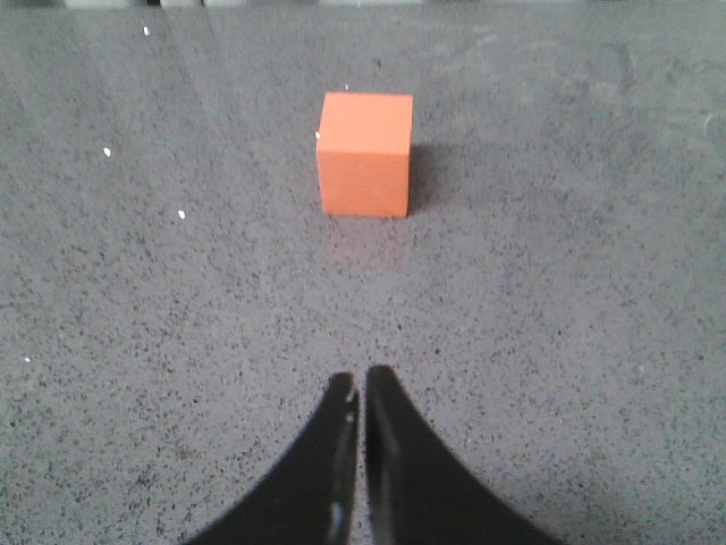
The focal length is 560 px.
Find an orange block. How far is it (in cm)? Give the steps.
Position in the image: (364, 135)
Endpoints: (361, 215), (366, 94)
Size in pixels = √((366 − 361)² + (215 − 94)²) = 121 px
Real size ≈ 8.2 cm
Distance = focal length × real size ÷ size in pixels = 560 × 8.2 ÷ 121 = 38.0 cm
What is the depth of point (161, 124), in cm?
46.3
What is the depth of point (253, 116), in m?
0.47
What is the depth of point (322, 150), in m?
0.35
